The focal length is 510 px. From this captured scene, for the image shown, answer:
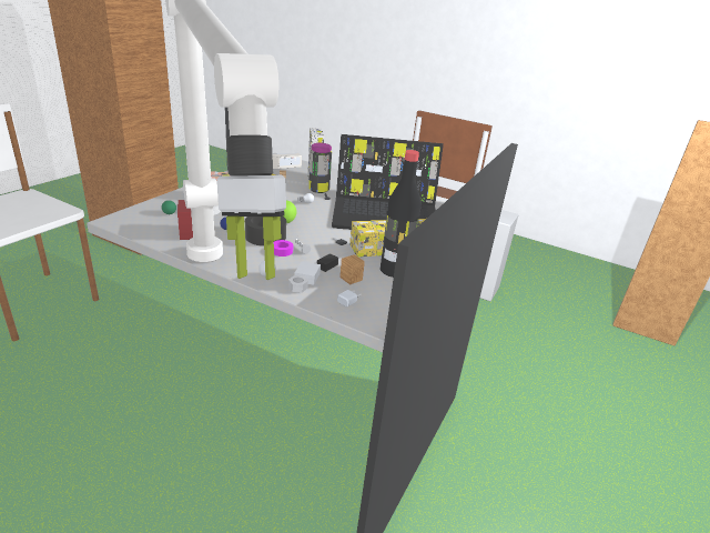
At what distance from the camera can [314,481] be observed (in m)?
1.669

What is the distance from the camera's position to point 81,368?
2.030m

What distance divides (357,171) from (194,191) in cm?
60.5

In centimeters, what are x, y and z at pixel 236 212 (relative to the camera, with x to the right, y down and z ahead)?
(-15.9, -7.2, 67.9)

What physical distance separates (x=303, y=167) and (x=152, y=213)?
24.71 inches

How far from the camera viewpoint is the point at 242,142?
2.112ft

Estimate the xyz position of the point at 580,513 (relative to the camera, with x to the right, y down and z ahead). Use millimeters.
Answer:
(737, 806, 1651)

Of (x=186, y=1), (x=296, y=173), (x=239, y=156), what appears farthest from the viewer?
(x=296, y=173)

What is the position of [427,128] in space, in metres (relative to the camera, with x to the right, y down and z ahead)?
(0.399, -0.758, 2.777)

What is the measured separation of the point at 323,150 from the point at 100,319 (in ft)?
4.659

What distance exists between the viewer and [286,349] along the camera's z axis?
2241mm

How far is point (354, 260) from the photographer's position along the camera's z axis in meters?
1.179

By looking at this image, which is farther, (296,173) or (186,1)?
(296,173)

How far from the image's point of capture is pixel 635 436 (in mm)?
1965

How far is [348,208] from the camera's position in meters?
1.544

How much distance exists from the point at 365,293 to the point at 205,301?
155.3 centimetres

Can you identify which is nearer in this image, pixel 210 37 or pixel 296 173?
pixel 210 37

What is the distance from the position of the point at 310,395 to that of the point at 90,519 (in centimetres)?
82.5

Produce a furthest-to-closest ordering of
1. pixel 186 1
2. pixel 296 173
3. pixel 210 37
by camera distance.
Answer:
pixel 296 173, pixel 186 1, pixel 210 37

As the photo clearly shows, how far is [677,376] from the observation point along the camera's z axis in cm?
230.9

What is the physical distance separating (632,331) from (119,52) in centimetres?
284.8

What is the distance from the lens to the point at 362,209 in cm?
154.3
